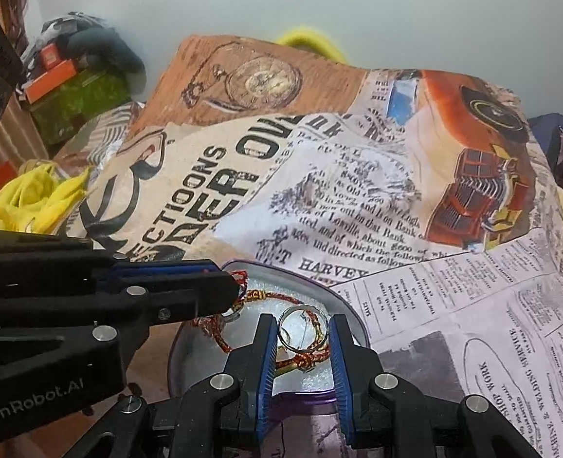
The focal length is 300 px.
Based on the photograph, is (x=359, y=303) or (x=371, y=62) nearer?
(x=359, y=303)

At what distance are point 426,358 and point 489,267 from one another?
0.096m

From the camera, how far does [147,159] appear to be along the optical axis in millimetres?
280

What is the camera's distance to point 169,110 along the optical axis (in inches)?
18.63

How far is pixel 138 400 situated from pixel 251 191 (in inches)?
7.73

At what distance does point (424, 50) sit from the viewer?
978mm

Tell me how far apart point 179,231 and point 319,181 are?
11.7 cm

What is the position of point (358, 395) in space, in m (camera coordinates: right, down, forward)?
(0.021, 0.045, 0.071)

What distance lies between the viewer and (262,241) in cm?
20.4

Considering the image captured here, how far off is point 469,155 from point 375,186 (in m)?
0.213

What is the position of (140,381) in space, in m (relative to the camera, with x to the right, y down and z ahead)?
(-0.087, 0.090, 0.151)

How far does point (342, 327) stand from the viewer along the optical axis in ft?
0.344

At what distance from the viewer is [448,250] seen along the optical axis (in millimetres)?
203

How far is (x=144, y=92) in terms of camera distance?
148.5cm

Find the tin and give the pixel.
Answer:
(347, 309)

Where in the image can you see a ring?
(300, 328)

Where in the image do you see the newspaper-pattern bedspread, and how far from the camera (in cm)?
(477,298), 16.1 cm

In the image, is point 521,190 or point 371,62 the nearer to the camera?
point 521,190

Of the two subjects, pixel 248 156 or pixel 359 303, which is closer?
pixel 359 303

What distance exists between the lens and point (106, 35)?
1.098m
